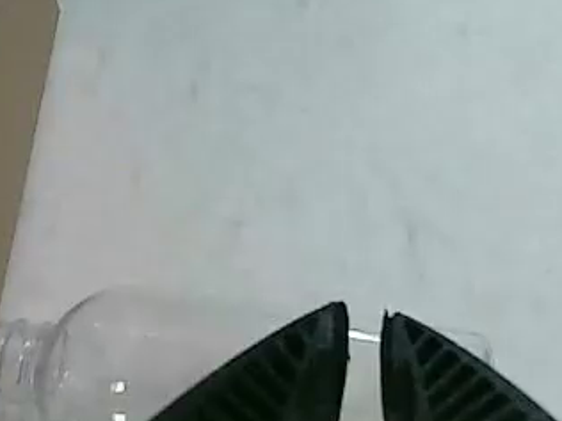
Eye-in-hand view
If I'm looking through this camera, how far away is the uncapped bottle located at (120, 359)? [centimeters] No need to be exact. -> 23 centimeters
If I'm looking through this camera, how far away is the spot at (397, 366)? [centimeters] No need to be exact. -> 12 centimeters
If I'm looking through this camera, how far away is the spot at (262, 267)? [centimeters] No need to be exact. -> 25 centimeters
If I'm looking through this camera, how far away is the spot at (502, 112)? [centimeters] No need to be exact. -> 29 centimeters
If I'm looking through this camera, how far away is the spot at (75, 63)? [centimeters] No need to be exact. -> 31 centimeters
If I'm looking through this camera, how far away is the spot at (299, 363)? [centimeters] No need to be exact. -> 12 centimeters
